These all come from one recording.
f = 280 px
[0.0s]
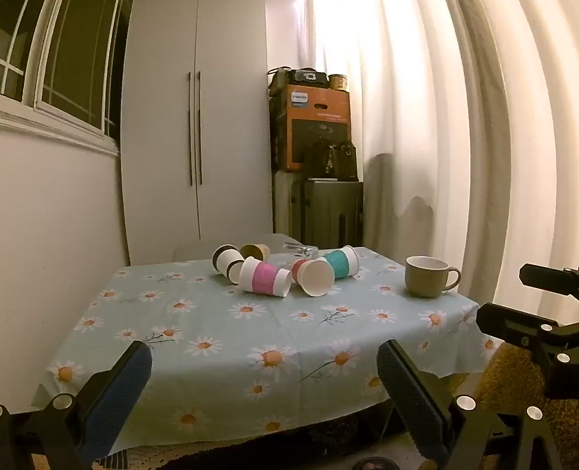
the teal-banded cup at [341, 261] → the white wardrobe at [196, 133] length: 58.0 inches
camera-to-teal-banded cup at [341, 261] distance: 24.7 inches
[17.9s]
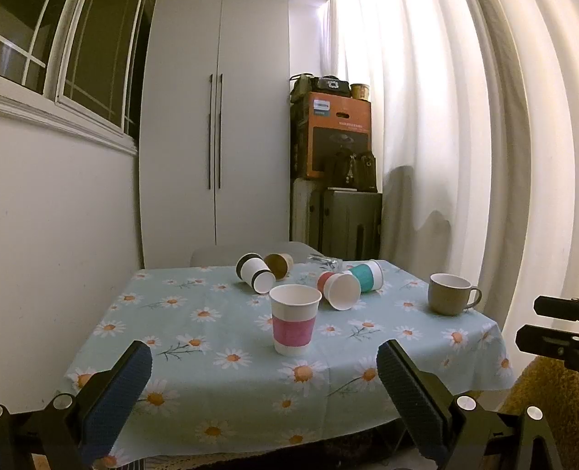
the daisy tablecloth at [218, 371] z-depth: 13.3 inches
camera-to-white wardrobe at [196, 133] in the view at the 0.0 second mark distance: 66.5 inches
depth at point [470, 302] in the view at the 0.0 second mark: 19.5 inches
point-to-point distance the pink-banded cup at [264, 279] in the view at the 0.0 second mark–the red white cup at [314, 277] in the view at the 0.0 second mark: 3.9 inches
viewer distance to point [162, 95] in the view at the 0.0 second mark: 61.7 inches
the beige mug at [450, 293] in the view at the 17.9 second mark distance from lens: 19.5 inches
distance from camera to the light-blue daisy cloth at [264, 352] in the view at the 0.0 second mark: 14.3 inches
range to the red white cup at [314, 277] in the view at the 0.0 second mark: 21.8 inches
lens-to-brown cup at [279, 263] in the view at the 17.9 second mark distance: 27.6 inches
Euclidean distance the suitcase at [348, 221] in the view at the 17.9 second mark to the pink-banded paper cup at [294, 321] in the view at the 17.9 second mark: 46.6 inches
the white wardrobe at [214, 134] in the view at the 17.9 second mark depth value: 67.3 inches
